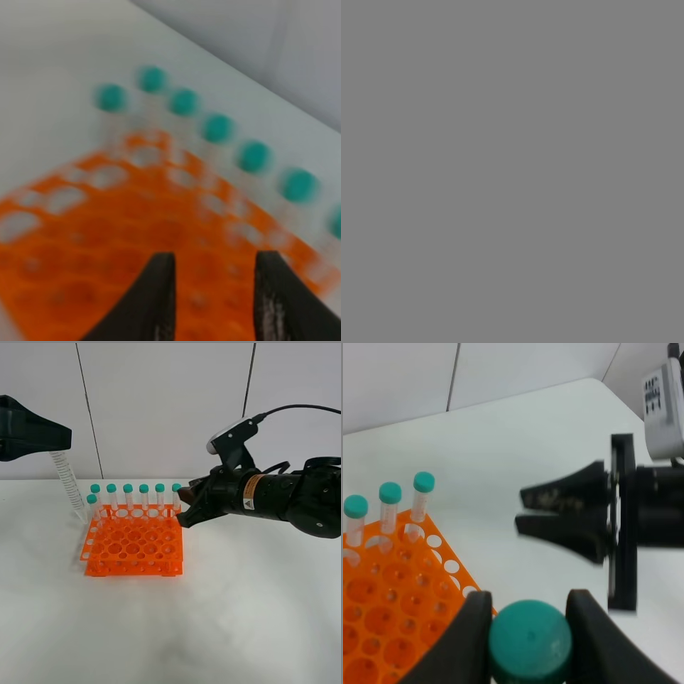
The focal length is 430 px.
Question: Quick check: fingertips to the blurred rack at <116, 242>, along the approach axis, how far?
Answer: 17.4 cm

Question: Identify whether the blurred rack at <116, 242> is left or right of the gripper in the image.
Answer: Left

